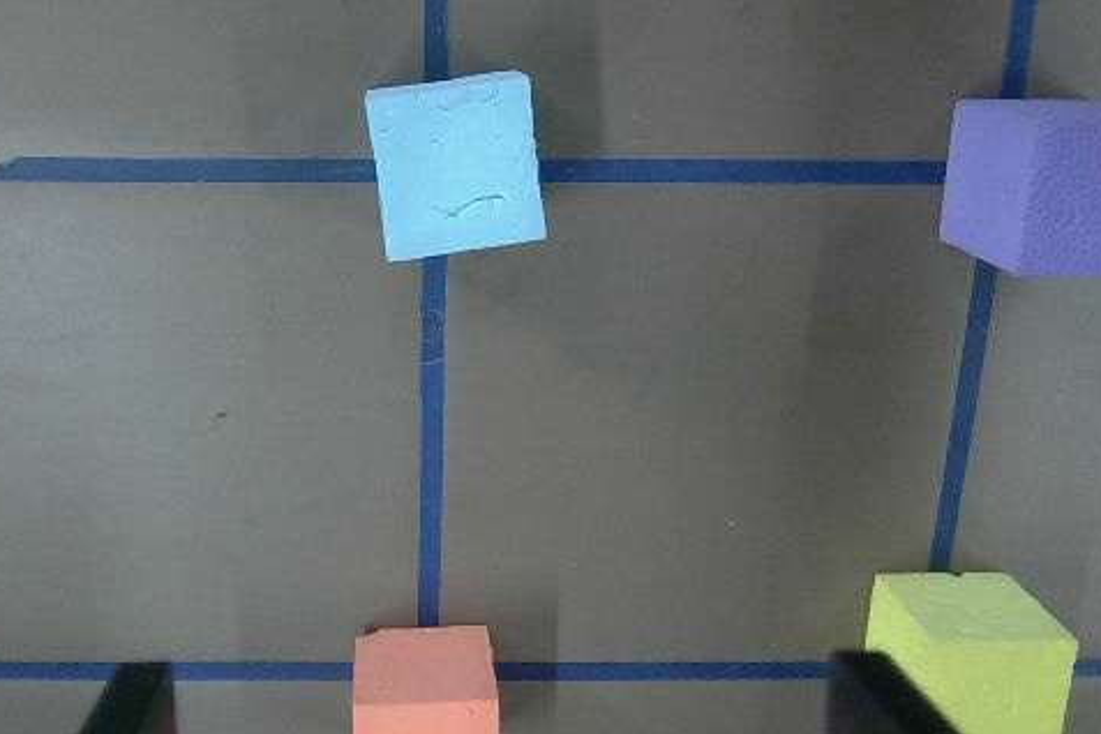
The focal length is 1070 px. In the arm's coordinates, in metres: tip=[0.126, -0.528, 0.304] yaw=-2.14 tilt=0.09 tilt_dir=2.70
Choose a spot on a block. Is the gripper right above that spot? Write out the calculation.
Block: at (423, 679)
Spot straight below the gripper: (436, 288)
Offset right in the image: about -0.009 m
Offset up in the image: about -0.167 m
Image right, in the arm's axes = (cos(yaw), sin(yaw)) = (cos(-2.14), sin(-2.14)) = (-0.539, -0.842)
Image up, in the arm's axes = (-sin(yaw), cos(yaw)) = (0.842, -0.539)
Move = offset right * image right + offset up * image up = -0.009 * (-0.539, -0.842) + (-0.167) * (0.842, -0.539) = (-0.136, 0.098) m
Goal = tip + move = (0.126, -0.528) + (-0.136, 0.098) = (-0.010, -0.430) m
Length of the move = sqrt((-0.136)^2 + 0.098^2) = 0.168 m
Lined up (within 0.02 m)? 0.168 >= 0.02, so no
